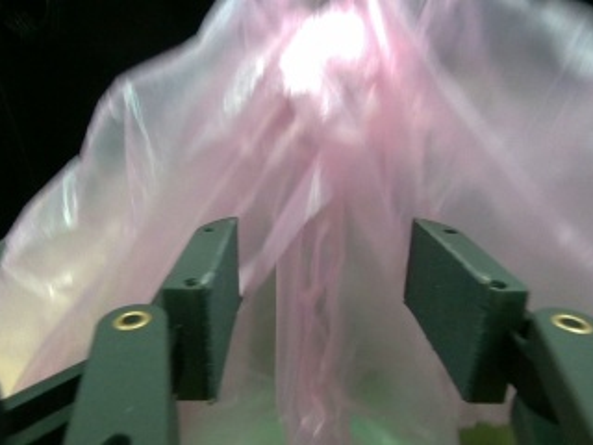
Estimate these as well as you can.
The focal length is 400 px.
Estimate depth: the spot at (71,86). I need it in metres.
1.393

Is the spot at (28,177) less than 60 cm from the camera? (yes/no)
no

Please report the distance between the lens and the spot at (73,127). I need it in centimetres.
147.6

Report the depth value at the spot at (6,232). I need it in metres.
1.497

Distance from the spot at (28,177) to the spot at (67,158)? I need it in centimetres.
15.2

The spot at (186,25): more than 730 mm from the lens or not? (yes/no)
yes

